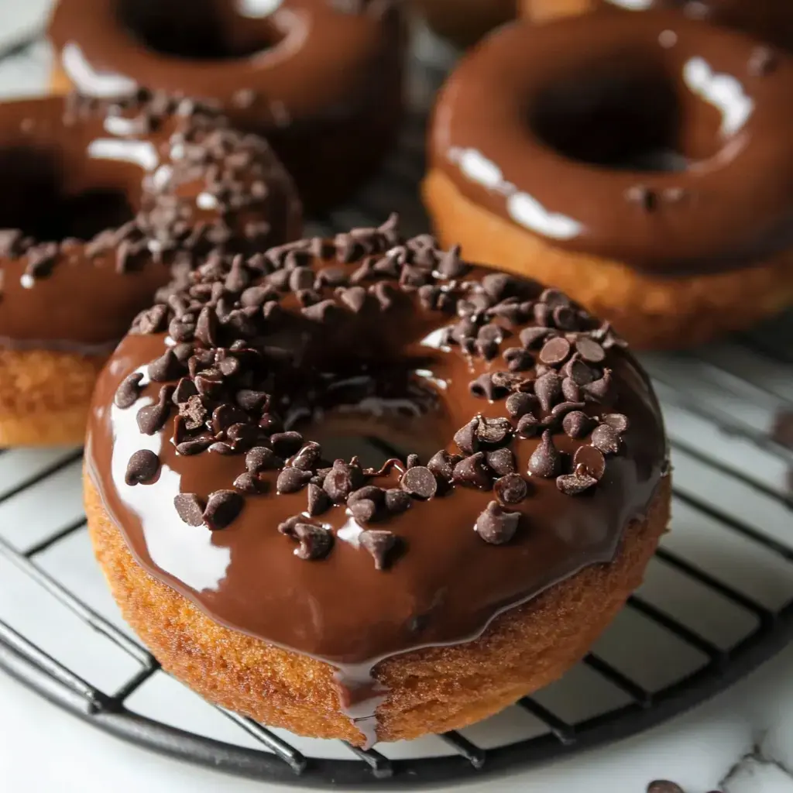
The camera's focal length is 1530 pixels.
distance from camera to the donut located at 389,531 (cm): 21.0
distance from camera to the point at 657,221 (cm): 28.8
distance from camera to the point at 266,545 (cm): 21.0
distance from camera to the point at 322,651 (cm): 20.7
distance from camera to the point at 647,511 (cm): 22.6
